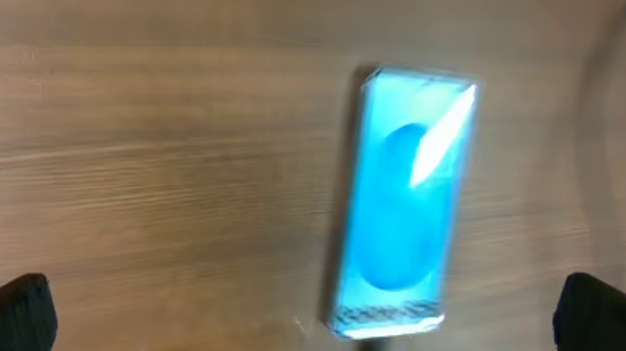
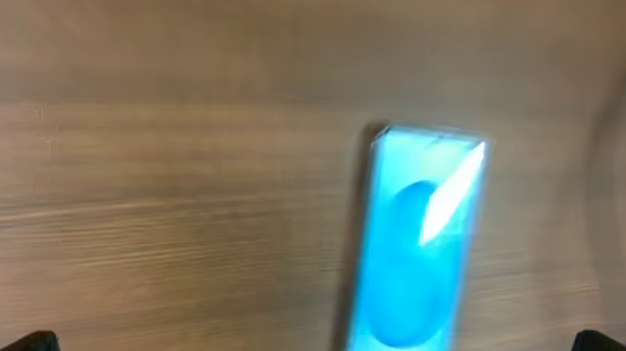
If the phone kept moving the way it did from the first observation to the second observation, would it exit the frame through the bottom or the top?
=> the bottom
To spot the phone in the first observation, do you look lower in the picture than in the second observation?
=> no
